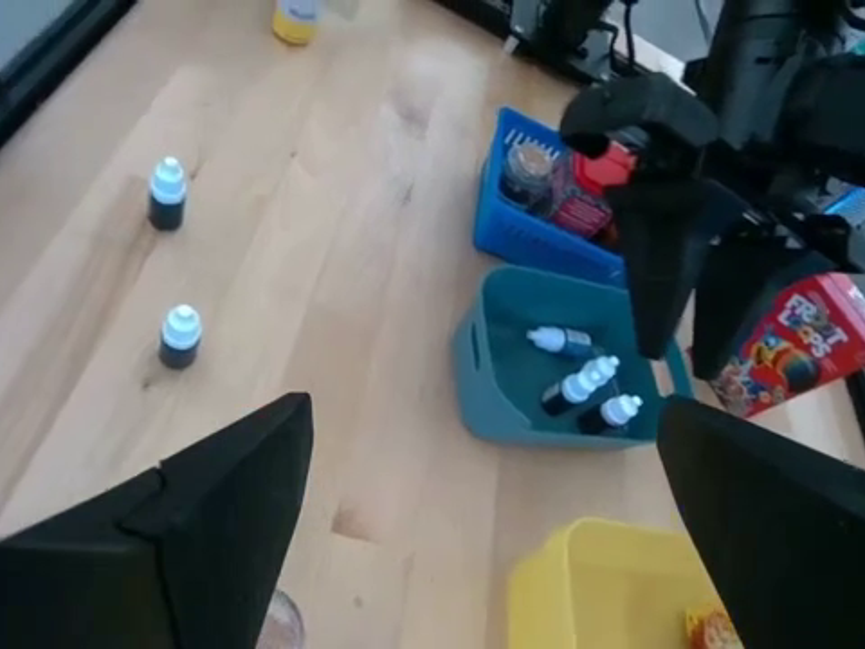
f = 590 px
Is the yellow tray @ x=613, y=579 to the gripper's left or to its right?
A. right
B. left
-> A
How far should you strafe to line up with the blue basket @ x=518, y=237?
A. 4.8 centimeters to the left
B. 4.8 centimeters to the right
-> B
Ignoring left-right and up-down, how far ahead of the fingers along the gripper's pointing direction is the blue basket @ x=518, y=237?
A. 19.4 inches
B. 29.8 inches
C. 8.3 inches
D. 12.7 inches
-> D
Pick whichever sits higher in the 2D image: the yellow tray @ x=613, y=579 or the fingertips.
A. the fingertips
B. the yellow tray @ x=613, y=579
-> A
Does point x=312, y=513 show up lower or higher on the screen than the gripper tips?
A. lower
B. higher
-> A
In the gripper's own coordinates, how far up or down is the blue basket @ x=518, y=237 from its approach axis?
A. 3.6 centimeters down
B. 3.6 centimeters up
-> A
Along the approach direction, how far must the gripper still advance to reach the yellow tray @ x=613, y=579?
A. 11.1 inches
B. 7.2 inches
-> B
